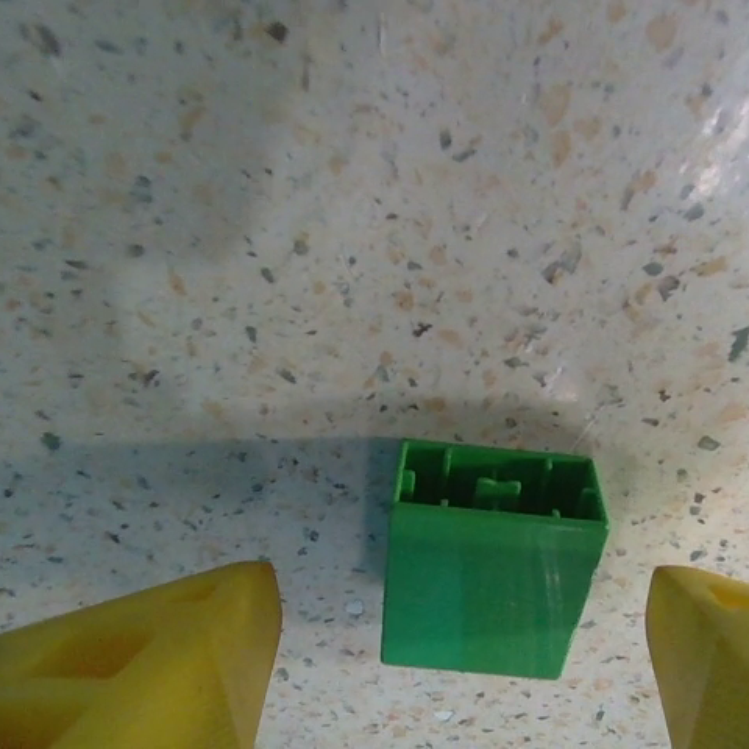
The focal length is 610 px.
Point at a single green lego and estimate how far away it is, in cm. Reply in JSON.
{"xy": [492, 562], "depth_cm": 9.0}
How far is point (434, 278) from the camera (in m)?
0.083
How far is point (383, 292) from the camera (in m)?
0.085
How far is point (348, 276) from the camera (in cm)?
8.3
